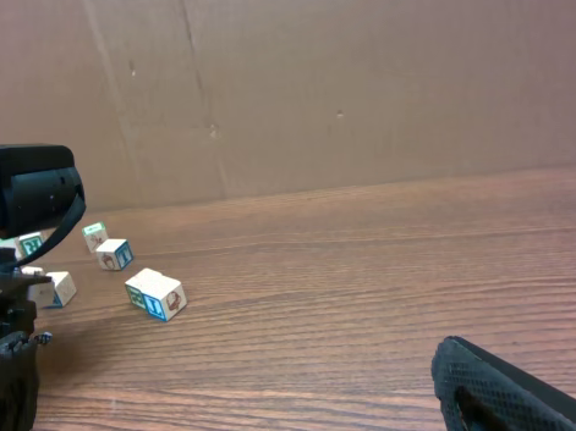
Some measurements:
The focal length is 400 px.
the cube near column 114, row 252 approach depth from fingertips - 0.363 m.
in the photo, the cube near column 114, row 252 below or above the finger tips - Above.
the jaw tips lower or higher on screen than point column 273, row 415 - Higher.
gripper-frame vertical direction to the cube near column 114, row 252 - Down.
